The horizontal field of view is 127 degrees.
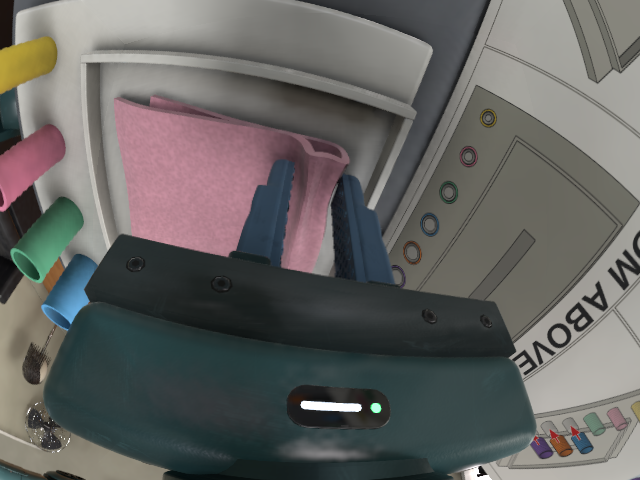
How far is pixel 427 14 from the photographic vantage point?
0.376 ft

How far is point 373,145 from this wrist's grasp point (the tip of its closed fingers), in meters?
0.04

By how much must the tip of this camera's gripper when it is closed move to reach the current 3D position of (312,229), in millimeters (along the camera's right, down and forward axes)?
(-1, 24, 14)

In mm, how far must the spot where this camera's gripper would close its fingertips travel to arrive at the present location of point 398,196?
72

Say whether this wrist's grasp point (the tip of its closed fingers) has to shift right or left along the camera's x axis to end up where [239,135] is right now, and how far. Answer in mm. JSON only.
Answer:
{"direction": "left", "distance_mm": 37}

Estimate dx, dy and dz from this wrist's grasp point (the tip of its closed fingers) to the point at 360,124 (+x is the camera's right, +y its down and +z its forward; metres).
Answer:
(0.025, -0.031, -0.007)

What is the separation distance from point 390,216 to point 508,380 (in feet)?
0.52

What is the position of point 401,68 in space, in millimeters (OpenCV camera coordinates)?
(40, -85, 122)

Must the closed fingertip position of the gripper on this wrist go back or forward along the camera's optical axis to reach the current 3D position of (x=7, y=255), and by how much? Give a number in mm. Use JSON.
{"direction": "forward", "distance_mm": 553}

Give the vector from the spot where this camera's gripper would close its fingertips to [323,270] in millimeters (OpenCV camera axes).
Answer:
(6, 52, 64)

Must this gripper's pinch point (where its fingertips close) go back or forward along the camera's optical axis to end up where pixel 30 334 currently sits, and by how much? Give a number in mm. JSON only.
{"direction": "forward", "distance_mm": 1201}

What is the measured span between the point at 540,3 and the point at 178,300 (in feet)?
0.63

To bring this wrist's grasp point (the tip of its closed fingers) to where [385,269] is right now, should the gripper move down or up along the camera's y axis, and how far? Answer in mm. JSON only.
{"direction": "down", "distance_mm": 40}

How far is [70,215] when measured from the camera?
16.3 centimetres

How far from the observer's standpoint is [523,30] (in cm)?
9.3

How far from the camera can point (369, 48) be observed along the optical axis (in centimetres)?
11.6

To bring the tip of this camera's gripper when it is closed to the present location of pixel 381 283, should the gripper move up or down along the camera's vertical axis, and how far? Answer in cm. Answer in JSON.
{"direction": "down", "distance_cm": 4.3}

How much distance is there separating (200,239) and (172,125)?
0.08 metres

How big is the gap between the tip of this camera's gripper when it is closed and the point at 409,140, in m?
0.07

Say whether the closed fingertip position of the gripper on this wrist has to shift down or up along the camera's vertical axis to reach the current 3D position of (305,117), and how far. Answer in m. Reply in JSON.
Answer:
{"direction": "up", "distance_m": 0.034}
